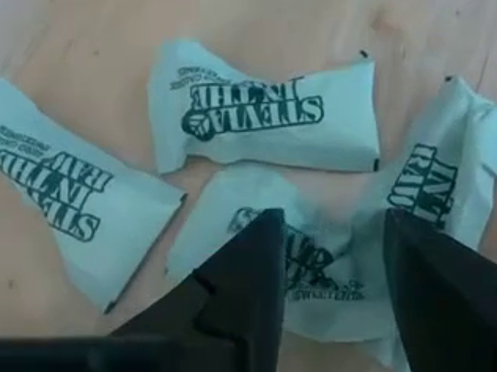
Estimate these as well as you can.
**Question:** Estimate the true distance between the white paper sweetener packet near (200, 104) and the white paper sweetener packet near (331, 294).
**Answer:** 53 mm.

